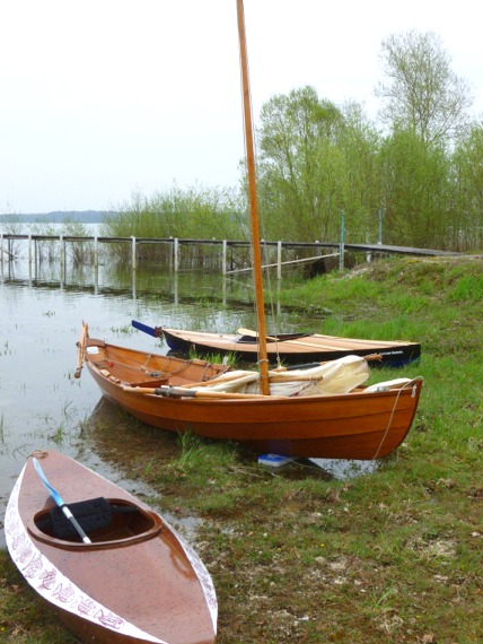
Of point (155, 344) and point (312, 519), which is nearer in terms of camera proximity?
point (312, 519)

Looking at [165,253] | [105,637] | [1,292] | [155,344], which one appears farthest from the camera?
[165,253]

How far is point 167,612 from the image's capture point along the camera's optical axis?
12.7ft

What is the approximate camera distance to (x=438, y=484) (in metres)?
6.25

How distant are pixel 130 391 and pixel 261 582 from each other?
4.09m

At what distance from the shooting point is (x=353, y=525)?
5598mm

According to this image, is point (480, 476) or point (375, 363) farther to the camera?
point (375, 363)

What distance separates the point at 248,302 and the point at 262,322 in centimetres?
1568

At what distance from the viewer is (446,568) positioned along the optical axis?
4.77 meters

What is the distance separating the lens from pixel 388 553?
5028 millimetres

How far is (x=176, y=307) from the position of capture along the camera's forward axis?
21.4 m

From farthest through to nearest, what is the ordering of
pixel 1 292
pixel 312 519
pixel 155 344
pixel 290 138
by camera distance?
pixel 290 138, pixel 1 292, pixel 155 344, pixel 312 519

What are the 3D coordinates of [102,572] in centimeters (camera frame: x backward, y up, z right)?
(-425, -144, -80)

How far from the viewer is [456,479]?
631 cm

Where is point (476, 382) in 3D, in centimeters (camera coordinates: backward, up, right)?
(-932, -78, 304)

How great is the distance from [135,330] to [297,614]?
12.6 meters

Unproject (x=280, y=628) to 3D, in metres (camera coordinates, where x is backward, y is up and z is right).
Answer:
(-4.20, -1.76, 0.22)

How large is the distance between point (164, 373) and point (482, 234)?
2118 cm

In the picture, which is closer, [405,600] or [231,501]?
[405,600]

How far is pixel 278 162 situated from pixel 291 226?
10.0 ft

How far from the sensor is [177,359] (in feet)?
33.7

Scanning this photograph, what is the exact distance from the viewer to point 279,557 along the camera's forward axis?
5103 mm

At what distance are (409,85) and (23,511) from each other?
31545 mm
